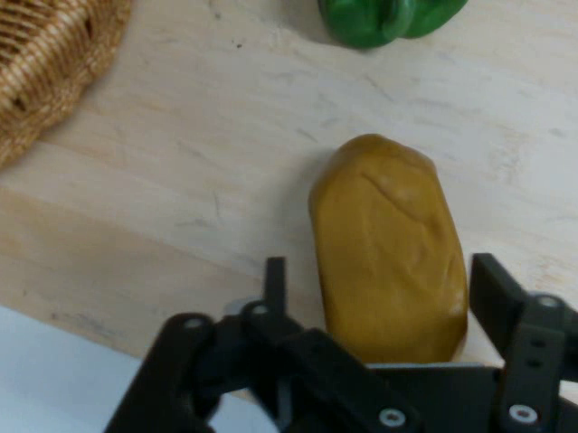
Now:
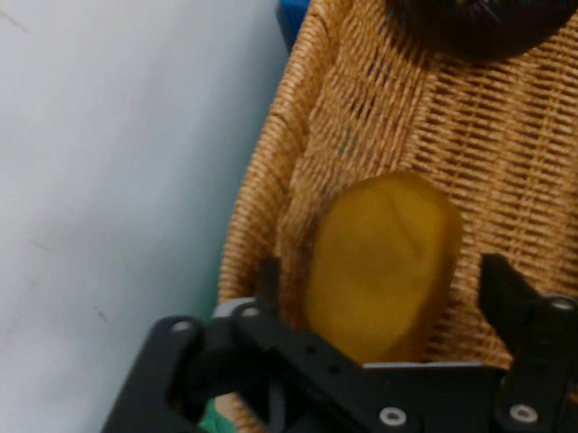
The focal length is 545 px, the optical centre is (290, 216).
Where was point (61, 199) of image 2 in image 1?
out of view
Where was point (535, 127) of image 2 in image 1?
out of view
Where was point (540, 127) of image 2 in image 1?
out of view
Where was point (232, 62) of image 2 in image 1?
out of view
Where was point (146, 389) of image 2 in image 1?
on the gripper
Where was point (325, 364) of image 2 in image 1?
on the gripper
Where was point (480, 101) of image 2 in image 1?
out of view
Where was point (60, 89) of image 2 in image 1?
out of view
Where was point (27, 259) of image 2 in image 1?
out of view
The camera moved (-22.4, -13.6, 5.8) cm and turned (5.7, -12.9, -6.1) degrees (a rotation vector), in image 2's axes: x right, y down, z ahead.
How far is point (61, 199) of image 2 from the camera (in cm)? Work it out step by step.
Match in image 1: out of view, so can't triangulate
Depth ≈ 29.8 cm
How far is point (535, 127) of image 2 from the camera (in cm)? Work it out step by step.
Match in image 1: out of view, so can't triangulate
Depth ≈ 26.0 cm
